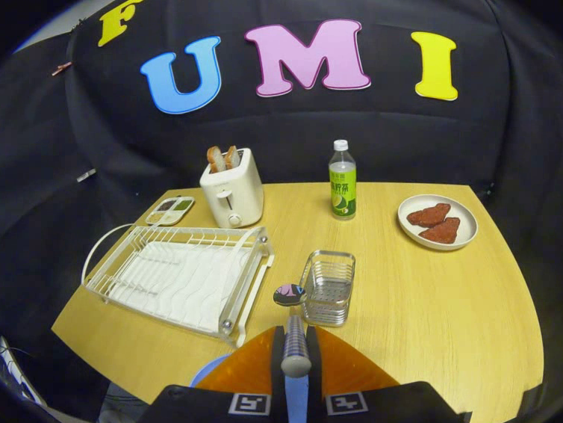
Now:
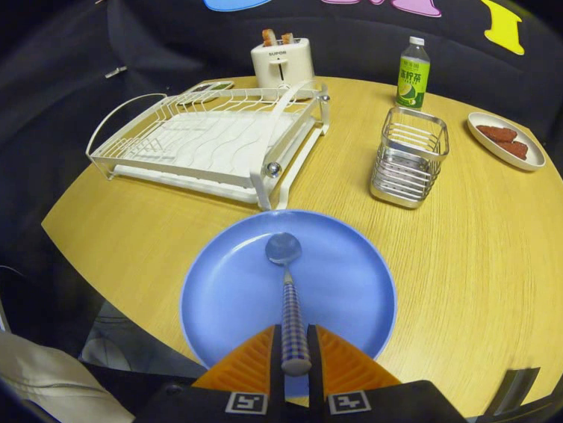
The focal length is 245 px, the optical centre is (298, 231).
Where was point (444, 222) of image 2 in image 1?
[366, 332]
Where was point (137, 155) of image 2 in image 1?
[124, 288]
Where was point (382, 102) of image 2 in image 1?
[321, 212]
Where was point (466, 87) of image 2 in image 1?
[400, 160]
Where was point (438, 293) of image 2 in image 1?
hidden
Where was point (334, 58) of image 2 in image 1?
[276, 160]
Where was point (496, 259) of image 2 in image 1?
[414, 352]
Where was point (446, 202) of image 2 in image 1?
[369, 314]
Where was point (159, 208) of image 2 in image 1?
[154, 336]
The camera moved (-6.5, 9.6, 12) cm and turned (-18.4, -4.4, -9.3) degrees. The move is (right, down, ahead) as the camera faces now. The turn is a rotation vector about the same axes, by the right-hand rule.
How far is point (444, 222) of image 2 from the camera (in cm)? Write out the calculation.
Match in image 1: (366, 332)
Lens distortion: too large to triangulate
Estimated depth ≈ 26.1 cm
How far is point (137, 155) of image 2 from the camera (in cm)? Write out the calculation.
Match in image 1: (124, 288)
Lens distortion: too large to triangulate
Estimated depth ≈ 42.0 cm
